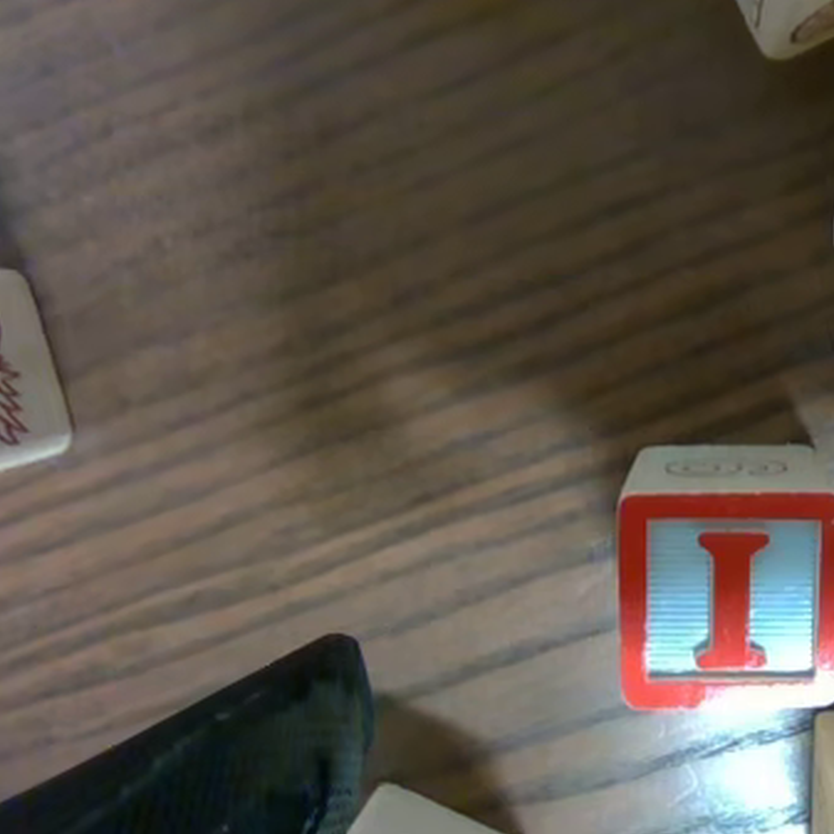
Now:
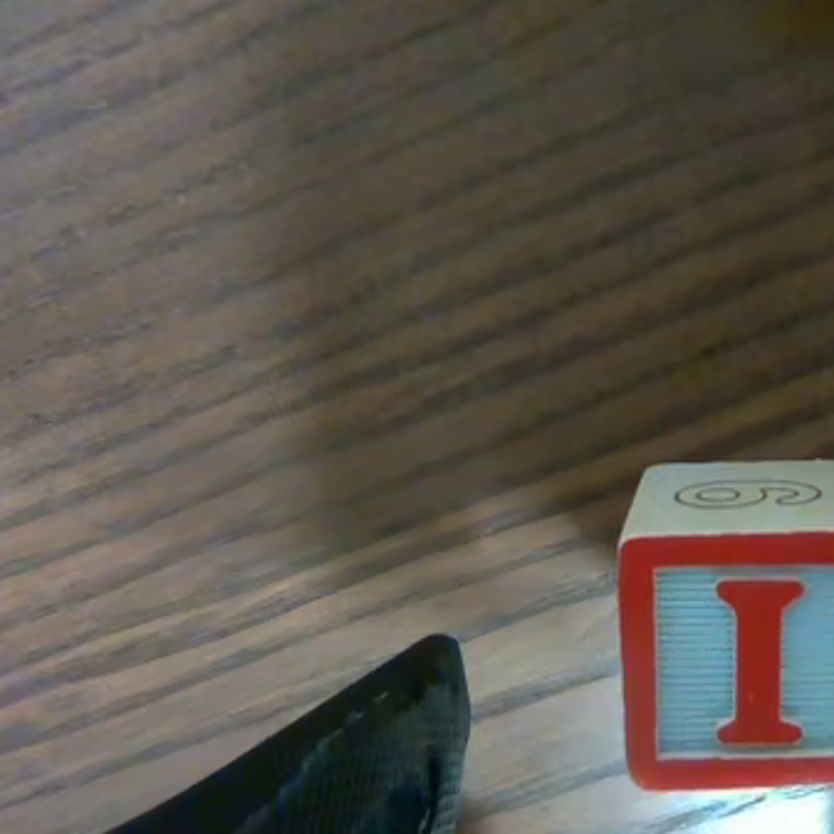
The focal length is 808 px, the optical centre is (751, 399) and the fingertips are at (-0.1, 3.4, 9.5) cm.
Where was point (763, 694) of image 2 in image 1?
[735, 625]
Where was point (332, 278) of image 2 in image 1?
[378, 285]
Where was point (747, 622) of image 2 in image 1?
[722, 566]
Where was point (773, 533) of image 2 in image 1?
[745, 493]
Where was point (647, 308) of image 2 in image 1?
[644, 313]
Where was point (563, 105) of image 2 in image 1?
[579, 144]
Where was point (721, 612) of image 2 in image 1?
[701, 558]
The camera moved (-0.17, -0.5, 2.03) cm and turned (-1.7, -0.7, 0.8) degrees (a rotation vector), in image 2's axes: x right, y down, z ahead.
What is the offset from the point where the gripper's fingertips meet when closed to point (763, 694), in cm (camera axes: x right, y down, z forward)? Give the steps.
Match in image 1: (735, 625)
Lens distortion: small
Without the rotation = (735, 625) rotated by (1.7, 0.7, -0.8) degrees = (748, 599)
Disparity in y = 599 - 694 = -95 px
Pixels from centre = 599 - 399 = 200 px
Depth = (focal length × move down - pixels from centre × move ahead) / disparity = (808 × (-0.5) - 200 × 2.03) / (-95) = (-404 - 406) / (-95) = -810 / (-95) = 8.5 cm
Right of the camera = (x - centre x) × depth / focal length = (763 - 751) × 8.5 / 808 = 0.1 cm
Down from the camera = (y - centre y) × depth / focal length = (694 - 399) × 8.5 / 808 = 3.1 cm
Offset = (right, down, depth) - fingertips = (0.1, 3.1, 8.5) - (-0.1, 3.4, 9.5) = (0.2, -0.3, -1.0) cm
Between the fingers? yes
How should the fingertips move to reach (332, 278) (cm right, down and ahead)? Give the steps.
Match in image 1: (378, 285)
Lens distortion: small
Without the rotation = (378, 285) rotated by (1.7, 0.7, -0.8) degrees = (387, 266)
Disparity in x = 387 - 332 = 55 px
Pixels from centre = 387 - 751 = -364 px
Depth = (focal length × move right - pixels from centre × move ahead) / disparity = (808 × (-0.17) - (-364) × 2.03) / 55 = (-137.36 - (-738.92)) / 55 = 601.56 / 55 = 10.9 cm
Right of the camera = (x - centre x) × depth / focal length = (332 - 751) × 10.9 / 808 = -5.7 cm
Down from the camera = (y - centre y) × depth / focal length = (278 - 399) × 10.9 / 808 = -1.6 cm
Offset = (right, down, depth) - fingertips = (-5.7, -1.6, 10.9) - (-0.1, 3.4, 9.5) = (-5.6, -5.0, 1.4) cm
Between the fingers? no
